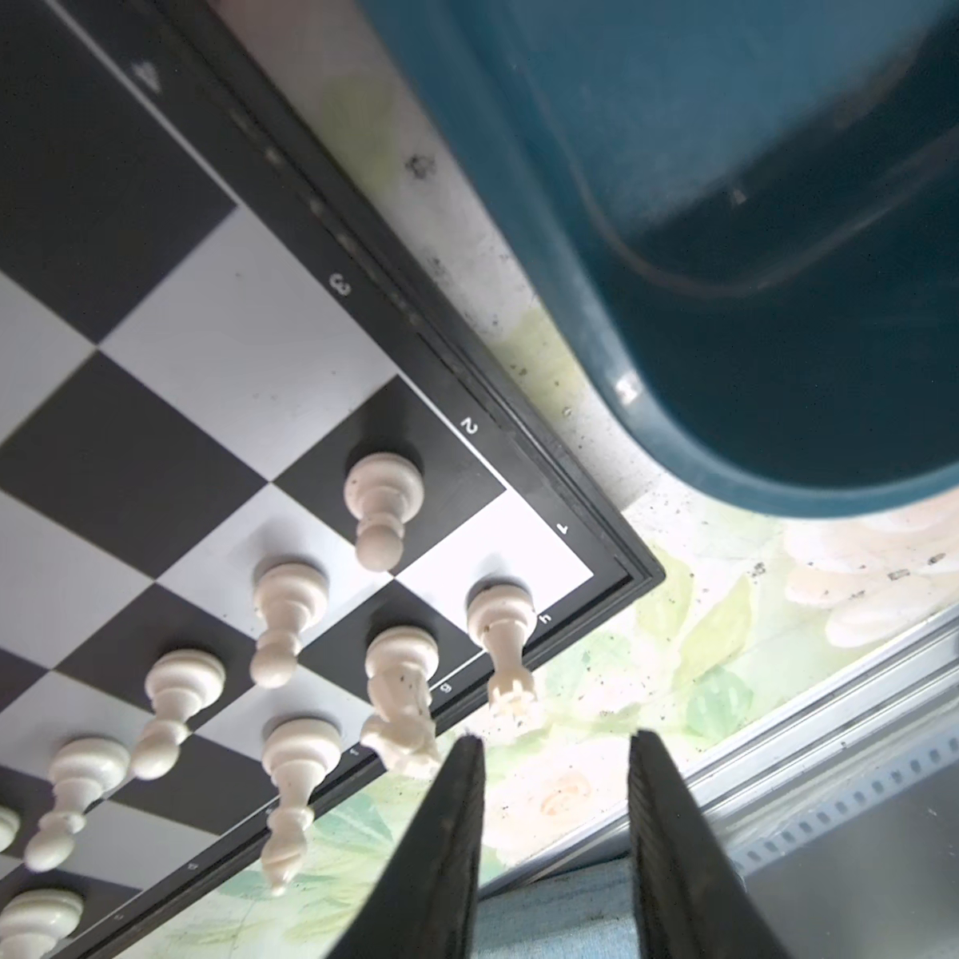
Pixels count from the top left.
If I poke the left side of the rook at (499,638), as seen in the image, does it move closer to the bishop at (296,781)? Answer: No.
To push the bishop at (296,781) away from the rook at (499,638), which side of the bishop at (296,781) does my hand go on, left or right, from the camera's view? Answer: Right.
